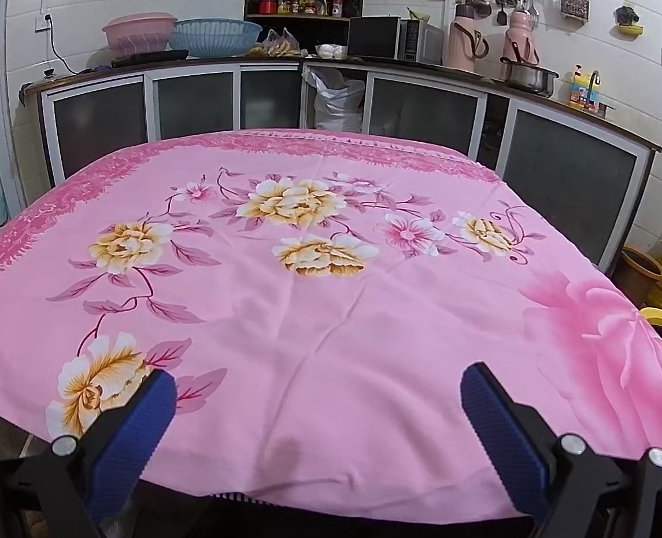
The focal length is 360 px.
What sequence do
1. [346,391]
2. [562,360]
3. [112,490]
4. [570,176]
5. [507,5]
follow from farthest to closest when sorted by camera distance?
[507,5] > [570,176] > [562,360] > [346,391] > [112,490]

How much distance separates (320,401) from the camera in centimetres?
19.4

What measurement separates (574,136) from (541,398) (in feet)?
4.36

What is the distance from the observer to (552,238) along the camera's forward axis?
448mm

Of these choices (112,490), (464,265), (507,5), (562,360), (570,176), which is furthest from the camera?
(507,5)

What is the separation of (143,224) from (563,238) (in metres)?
0.58

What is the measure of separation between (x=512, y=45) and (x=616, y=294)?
1.59 m

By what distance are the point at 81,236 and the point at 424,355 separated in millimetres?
363

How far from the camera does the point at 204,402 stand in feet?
0.61

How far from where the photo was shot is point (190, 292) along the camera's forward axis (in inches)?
10.88

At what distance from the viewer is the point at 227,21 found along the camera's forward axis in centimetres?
136.5

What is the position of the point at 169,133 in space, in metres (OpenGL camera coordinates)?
(-0.720, 0.607, -1.393)

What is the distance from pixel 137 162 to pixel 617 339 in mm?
721

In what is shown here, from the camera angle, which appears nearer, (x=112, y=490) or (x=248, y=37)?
(x=112, y=490)

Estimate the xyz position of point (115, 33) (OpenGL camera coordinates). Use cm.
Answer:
(-94.7, 105.7, -110.9)

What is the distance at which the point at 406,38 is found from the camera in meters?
1.54

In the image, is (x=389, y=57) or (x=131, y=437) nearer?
(x=131, y=437)

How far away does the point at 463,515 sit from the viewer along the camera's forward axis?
15.2 cm

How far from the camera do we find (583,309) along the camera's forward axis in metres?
0.30

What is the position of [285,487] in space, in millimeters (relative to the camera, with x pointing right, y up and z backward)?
(-23, -113, -159)

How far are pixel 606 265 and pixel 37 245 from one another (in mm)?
1710

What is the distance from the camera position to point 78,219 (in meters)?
0.35

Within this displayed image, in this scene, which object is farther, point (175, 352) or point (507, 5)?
point (507, 5)
